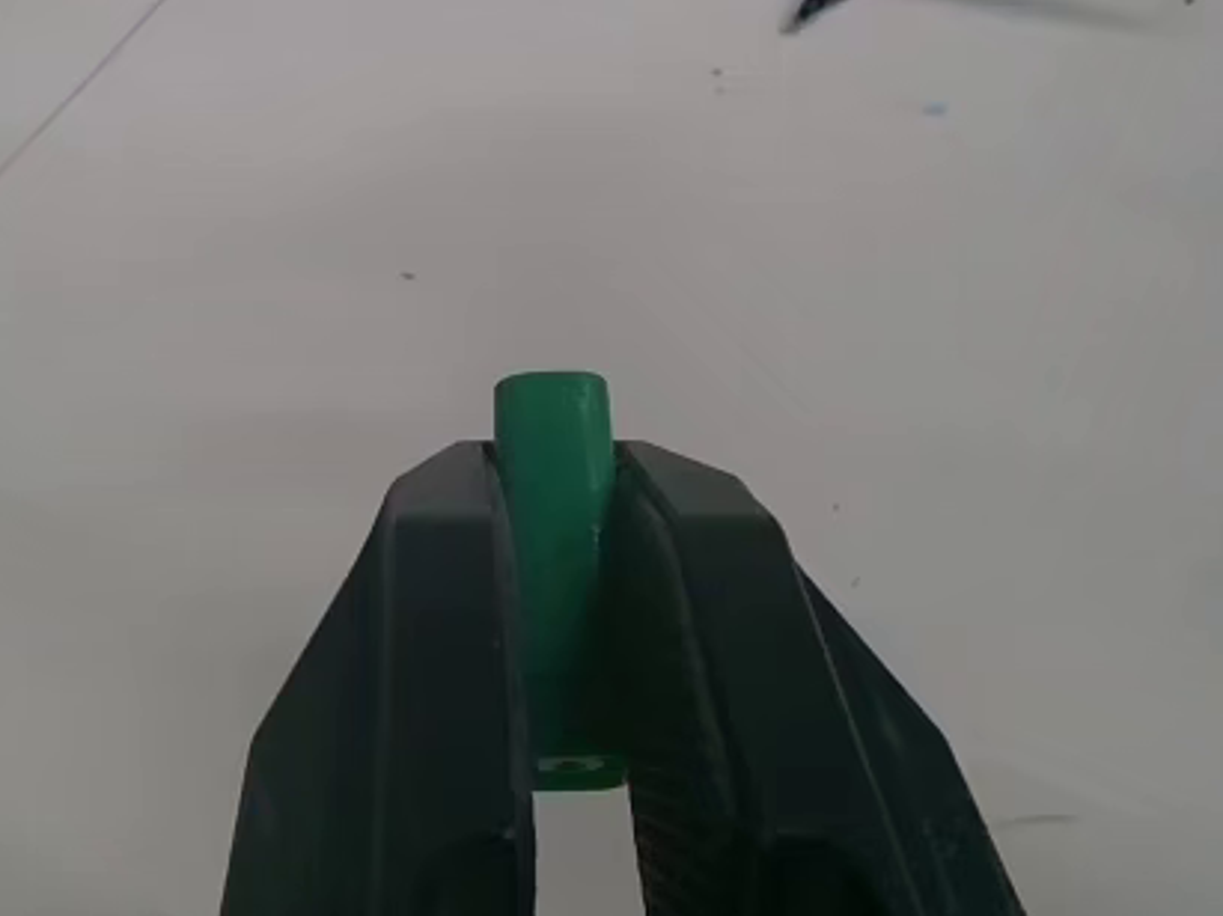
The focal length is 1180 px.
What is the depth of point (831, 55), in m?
0.265
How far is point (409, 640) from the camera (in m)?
0.069
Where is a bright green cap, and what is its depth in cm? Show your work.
Position in the image: (551, 453)
Edges: (553, 372), (561, 788)
Size in the image = sqrt((561 - 553)^2 + (788 - 372)^2) = 416 px
Real size: about 3.2 cm
Distance = focal length * real size / size in the image = 1180 * 3.2 / 416 = 9.1 cm
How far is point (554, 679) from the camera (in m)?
0.086
